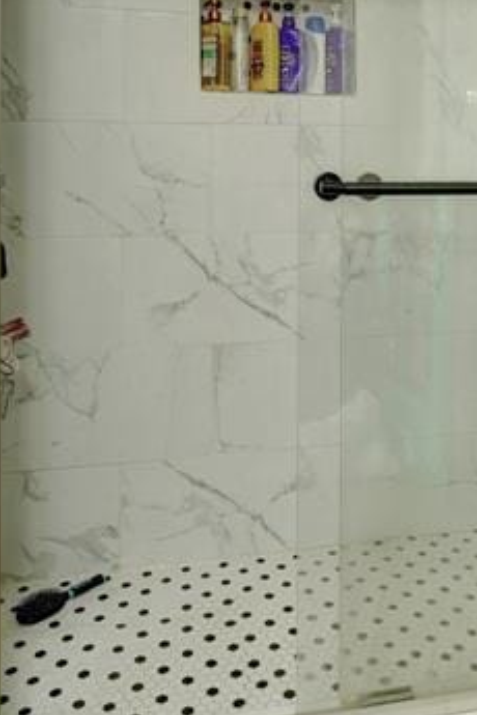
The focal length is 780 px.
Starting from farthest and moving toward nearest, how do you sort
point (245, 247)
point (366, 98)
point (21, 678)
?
point (245, 247)
point (21, 678)
point (366, 98)

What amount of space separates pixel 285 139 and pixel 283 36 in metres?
0.27

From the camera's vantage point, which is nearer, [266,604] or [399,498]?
[399,498]

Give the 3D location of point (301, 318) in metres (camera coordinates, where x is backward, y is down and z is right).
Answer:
(-1.47, -0.08, 0.12)

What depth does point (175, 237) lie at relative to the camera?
81.0 inches

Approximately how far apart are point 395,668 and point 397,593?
119mm

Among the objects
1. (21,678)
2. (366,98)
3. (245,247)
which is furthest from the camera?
(245,247)

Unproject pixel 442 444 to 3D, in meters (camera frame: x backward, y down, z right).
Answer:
(-1.54, 0.16, 0.40)

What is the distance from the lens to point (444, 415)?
1.53 meters

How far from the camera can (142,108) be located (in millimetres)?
1963

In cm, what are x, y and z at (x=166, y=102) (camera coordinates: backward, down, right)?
(-197, -66, -19)

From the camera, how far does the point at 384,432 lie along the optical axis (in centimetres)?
148

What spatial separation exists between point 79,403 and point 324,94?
3.47ft

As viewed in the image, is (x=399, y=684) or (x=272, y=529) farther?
(x=272, y=529)

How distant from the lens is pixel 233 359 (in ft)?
7.05

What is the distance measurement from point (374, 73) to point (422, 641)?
1.04 metres

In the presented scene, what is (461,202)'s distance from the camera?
4.54 feet

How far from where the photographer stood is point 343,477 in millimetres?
1500

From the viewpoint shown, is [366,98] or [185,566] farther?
[185,566]

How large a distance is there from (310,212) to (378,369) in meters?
0.31

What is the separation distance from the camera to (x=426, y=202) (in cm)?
137

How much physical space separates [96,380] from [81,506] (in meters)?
0.32

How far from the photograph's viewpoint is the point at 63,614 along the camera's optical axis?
6.49 feet
